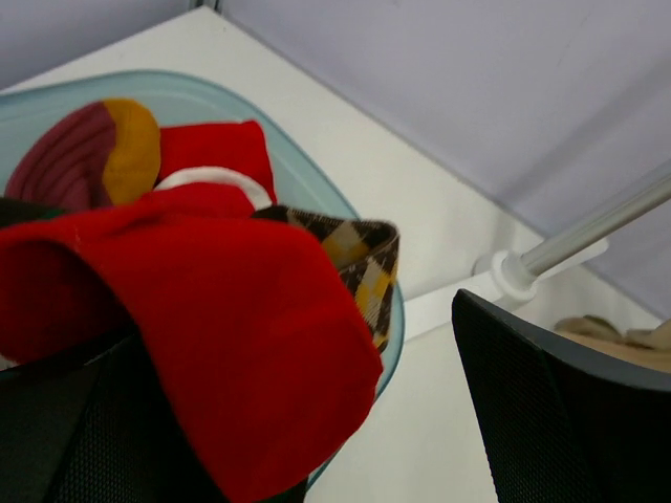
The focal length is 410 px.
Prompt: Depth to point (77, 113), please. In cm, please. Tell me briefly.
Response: It's roughly 20.7 cm from the lens.

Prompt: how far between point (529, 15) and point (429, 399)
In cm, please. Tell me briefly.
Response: Roughly 35.9 cm in a straight line.

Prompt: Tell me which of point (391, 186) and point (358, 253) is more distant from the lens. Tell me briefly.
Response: I think point (391, 186).

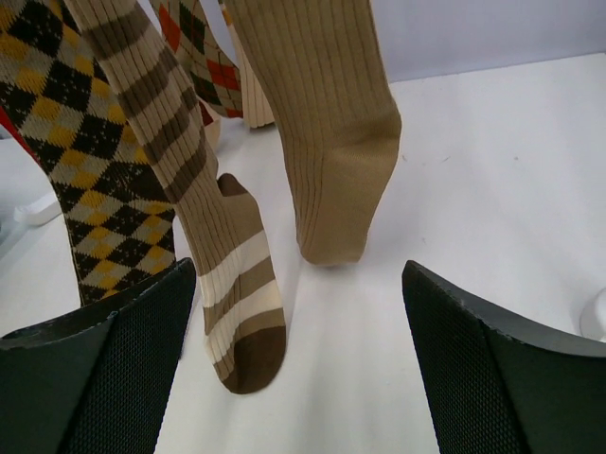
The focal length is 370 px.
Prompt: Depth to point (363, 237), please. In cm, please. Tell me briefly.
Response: It's roughly 27.4 cm from the lens.

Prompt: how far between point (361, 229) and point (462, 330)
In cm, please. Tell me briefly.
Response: Roughly 17.3 cm in a straight line.

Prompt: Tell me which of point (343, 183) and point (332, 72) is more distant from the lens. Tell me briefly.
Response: I think point (343, 183).

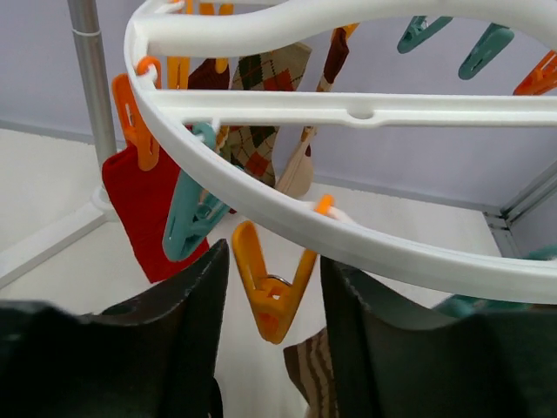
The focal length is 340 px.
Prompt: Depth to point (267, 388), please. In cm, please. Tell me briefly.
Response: It's roughly 38.3 cm from the lens.

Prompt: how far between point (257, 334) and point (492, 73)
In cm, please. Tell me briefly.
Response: Roughly 48.3 cm in a straight line.

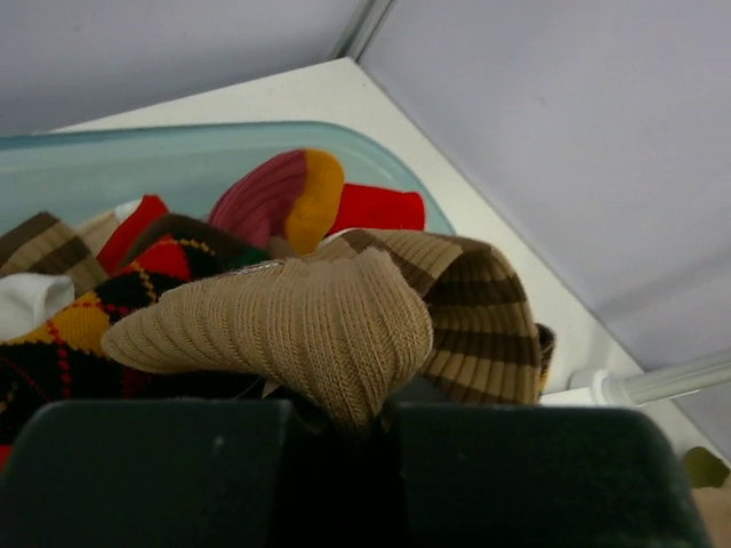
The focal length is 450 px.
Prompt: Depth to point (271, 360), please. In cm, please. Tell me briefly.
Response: It's roughly 8.2 cm from the lens.

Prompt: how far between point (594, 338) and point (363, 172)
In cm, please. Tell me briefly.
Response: Roughly 35.1 cm in a straight line.

